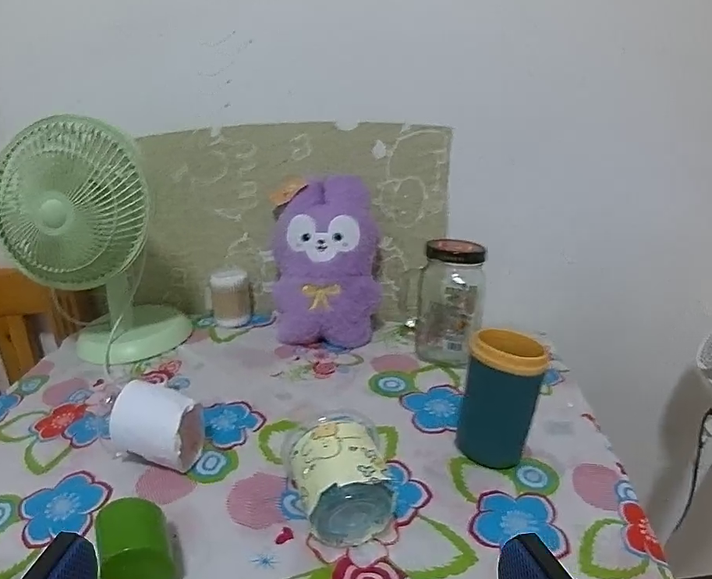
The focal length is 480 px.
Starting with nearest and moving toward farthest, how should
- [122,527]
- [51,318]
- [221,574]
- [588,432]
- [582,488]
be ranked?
1. [122,527]
2. [221,574]
3. [582,488]
4. [588,432]
5. [51,318]

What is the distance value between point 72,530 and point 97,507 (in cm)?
3.2

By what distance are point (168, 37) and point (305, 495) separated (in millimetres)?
645

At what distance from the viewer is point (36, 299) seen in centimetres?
68.6

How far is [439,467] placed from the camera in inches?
15.30

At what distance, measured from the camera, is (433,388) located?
0.52 meters

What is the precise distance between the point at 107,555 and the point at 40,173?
0.43m

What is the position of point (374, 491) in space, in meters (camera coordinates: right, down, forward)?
(0.014, 0.127, 0.286)

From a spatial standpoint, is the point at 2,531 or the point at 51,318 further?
the point at 51,318

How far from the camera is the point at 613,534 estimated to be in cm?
30.5

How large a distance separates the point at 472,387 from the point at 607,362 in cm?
45.5

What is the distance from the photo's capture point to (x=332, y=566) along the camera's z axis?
0.916 feet

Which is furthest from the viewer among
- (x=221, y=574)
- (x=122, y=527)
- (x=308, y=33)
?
(x=308, y=33)

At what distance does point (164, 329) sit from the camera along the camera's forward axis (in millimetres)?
618

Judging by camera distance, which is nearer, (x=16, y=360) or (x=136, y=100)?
(x=136, y=100)

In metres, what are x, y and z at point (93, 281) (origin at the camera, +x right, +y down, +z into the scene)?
(-0.315, -0.023, 0.524)

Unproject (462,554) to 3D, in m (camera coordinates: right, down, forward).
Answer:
(0.080, 0.179, 0.293)

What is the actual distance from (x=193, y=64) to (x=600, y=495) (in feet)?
2.34

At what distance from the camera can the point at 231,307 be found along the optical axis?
0.67 meters

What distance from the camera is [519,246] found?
670 millimetres

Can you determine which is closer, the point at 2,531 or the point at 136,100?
the point at 2,531

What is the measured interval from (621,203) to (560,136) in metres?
0.13

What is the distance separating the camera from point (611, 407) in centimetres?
73.0
